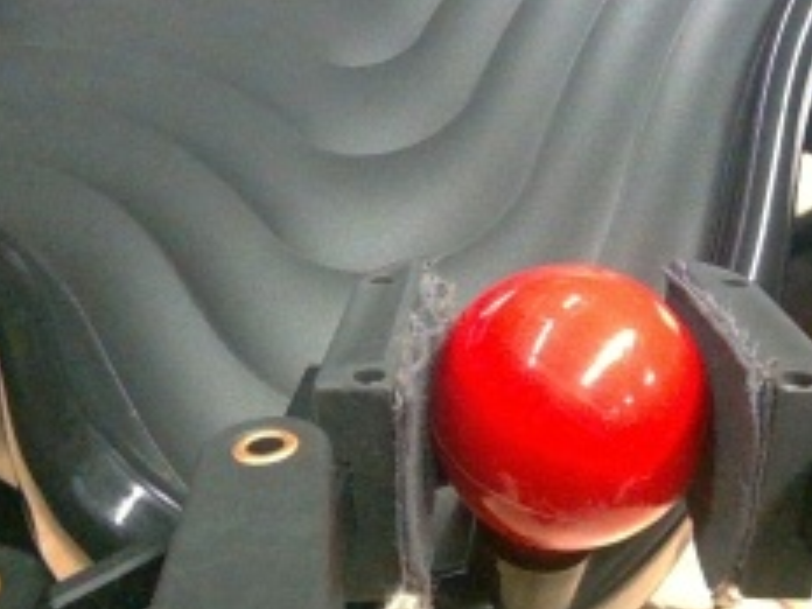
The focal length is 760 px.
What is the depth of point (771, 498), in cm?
7.7
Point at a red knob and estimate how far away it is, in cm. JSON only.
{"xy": [568, 404], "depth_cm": 7.8}
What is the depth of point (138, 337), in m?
0.146
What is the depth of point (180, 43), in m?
0.198
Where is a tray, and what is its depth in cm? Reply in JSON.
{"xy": [267, 92], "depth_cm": 18.7}
